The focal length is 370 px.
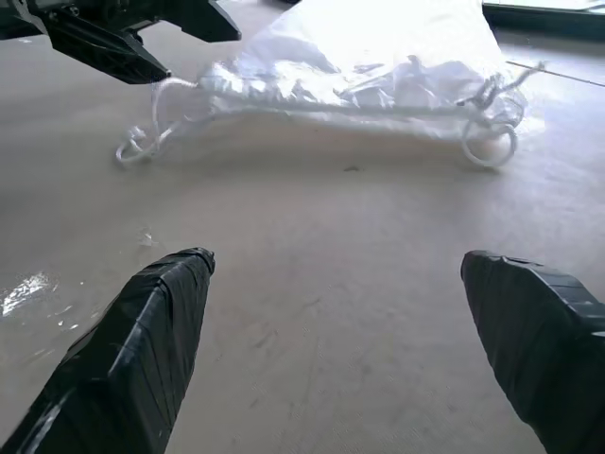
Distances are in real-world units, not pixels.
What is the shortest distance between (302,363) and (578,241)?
0.122 metres

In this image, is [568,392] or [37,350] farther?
[37,350]

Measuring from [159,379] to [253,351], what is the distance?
0.219ft

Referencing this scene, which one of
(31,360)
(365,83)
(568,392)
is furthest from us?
(365,83)

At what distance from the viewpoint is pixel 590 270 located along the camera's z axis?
140 mm

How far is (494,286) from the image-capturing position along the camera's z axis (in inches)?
3.32

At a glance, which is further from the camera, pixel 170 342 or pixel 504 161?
pixel 504 161

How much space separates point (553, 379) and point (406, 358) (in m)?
0.061

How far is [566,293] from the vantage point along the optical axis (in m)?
0.066

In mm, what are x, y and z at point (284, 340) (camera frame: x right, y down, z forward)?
(-5, 40, 132)

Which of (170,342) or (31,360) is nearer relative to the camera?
(170,342)

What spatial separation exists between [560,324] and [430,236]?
0.324 feet

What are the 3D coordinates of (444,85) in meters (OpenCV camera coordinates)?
(0.076, -0.074, 0.195)

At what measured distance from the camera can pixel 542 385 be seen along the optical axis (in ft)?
0.218

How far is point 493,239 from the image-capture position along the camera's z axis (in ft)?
0.514

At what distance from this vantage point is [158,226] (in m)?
0.185

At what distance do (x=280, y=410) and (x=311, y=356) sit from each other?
2.0 centimetres

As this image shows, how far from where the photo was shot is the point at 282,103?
0.691 ft

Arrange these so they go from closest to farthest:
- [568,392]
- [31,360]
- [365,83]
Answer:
[568,392]
[31,360]
[365,83]

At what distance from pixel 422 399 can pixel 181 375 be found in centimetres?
7.3

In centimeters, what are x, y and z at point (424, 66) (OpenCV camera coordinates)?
(6.8, -8.7, 20.2)

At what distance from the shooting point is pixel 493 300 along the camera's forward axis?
0.275 ft

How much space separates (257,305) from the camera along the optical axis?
14.4 centimetres
